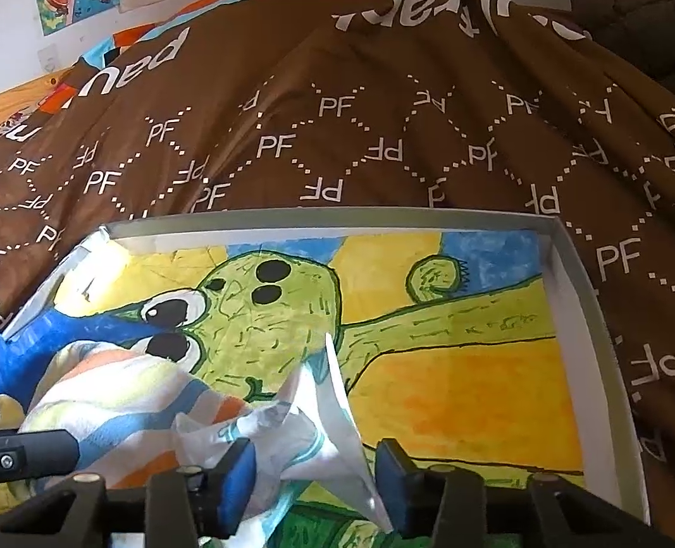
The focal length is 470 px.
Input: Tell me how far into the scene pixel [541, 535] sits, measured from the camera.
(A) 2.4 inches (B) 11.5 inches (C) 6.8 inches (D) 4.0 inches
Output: (A) 2.4 inches
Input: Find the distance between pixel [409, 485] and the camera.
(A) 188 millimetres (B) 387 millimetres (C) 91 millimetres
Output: (C) 91 millimetres
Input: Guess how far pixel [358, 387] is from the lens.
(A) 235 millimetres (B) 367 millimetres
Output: (A) 235 millimetres
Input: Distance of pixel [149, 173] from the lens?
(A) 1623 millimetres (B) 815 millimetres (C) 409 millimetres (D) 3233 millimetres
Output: (C) 409 millimetres
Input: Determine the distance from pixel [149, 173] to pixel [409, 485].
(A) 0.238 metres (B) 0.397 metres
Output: (B) 0.397 metres
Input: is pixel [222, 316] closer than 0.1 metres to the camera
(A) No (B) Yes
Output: (A) No
